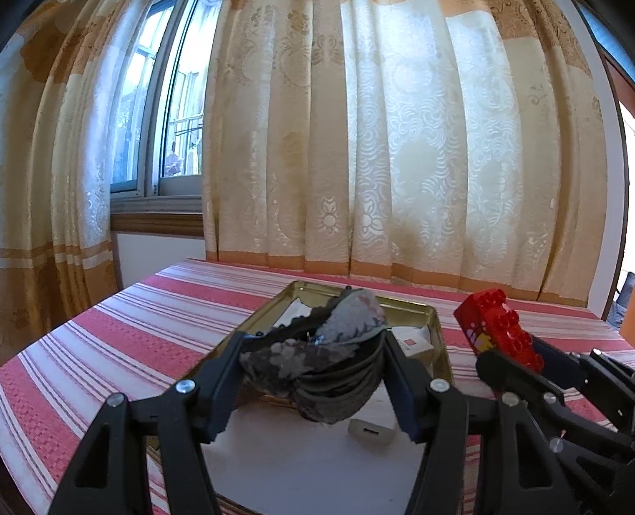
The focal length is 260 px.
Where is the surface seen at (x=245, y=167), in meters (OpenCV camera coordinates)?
(-0.149, -0.189, 0.493)

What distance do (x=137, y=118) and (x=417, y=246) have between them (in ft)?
3.19

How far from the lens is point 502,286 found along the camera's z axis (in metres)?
0.49

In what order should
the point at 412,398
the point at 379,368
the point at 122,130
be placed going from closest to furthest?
the point at 412,398, the point at 379,368, the point at 122,130

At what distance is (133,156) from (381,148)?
817mm

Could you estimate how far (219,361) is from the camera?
87 mm

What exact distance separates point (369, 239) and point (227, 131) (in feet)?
1.25

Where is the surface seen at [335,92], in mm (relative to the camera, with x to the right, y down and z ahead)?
(37, -327, 425)

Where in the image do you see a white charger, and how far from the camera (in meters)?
(369, 431), 0.158 meters

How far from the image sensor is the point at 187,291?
1.332 feet

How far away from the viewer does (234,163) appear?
0.50 meters

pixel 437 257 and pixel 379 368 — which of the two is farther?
pixel 437 257

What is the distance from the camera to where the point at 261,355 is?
0.294 feet

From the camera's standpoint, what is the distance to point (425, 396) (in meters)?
0.07

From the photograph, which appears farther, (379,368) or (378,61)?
(378,61)

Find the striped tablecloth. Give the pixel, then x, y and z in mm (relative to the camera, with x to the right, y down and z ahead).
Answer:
(132, 341), at (-233, 102, 247)

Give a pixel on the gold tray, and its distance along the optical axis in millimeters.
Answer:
(439, 341), 238 millimeters

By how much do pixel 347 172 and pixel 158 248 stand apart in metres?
0.58

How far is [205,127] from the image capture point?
481 millimetres

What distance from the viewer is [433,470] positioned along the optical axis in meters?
0.04
